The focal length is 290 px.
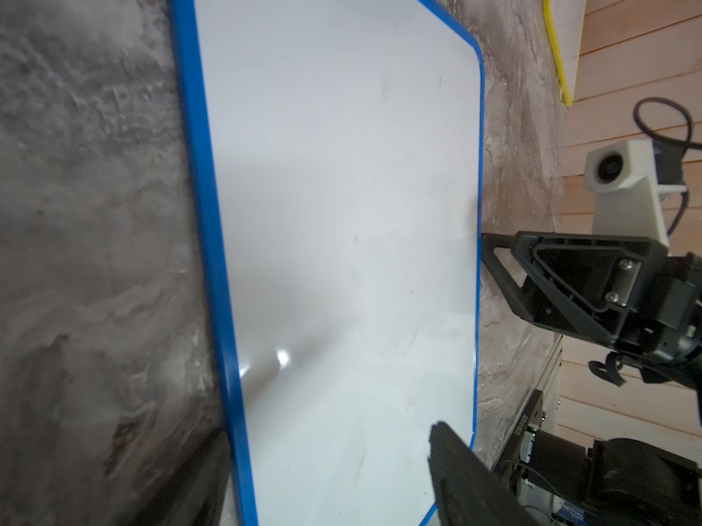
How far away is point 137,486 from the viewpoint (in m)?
0.075

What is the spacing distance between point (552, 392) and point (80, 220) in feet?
2.405

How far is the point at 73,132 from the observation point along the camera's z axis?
0.204ft

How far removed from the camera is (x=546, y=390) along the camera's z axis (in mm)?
542

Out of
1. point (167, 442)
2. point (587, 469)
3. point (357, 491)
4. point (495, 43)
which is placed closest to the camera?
point (167, 442)

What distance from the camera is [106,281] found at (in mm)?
68

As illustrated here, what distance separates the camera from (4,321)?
0.055 meters

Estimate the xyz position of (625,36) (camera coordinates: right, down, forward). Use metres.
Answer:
(0.429, -0.334, 0.505)

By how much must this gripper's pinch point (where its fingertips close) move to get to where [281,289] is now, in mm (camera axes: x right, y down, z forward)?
(-19, -43, 12)

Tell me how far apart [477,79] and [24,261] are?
25.9 cm

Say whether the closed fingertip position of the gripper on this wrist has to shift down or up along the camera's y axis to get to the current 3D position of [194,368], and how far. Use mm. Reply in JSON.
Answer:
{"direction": "up", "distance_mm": 23}

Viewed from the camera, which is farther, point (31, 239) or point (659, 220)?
point (659, 220)

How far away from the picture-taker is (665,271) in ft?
0.642

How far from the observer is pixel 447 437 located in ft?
0.280

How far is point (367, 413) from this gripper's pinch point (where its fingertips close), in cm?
6.0

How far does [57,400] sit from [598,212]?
1.070 feet

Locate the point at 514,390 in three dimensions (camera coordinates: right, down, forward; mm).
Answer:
(200, 148, 376)

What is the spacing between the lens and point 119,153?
0.068 meters

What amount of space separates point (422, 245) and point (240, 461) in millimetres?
135

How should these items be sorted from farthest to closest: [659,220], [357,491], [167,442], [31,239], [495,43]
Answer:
[495,43] → [659,220] → [357,491] → [167,442] → [31,239]

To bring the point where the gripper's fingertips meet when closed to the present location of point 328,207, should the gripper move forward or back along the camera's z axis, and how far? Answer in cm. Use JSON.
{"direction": "forward", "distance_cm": 2.6}

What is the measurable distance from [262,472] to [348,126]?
13.1 cm

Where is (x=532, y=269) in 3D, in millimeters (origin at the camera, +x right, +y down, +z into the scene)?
(121, 5, 207)

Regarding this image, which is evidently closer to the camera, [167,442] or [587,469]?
[167,442]

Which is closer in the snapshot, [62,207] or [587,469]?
[62,207]

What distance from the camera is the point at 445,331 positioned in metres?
0.211

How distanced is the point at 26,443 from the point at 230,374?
0.047 meters
